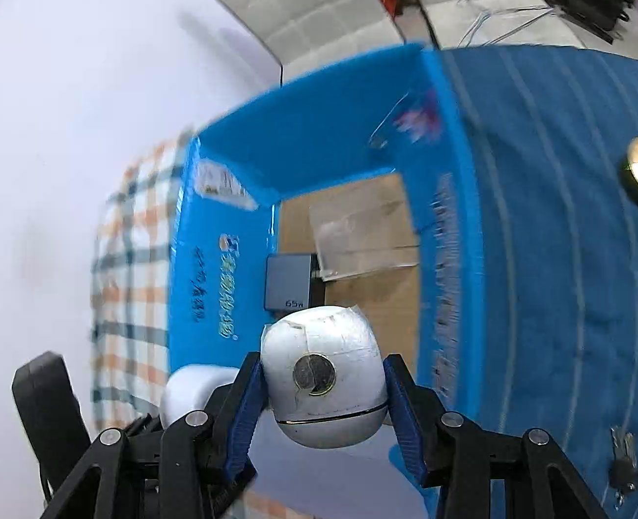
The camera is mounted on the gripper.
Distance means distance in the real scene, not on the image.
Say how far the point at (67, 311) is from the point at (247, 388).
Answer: ~0.635 m
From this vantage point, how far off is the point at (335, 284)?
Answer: ~0.301 m
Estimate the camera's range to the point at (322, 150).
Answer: ~0.281 m
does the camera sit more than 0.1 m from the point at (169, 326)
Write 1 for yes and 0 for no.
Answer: 1
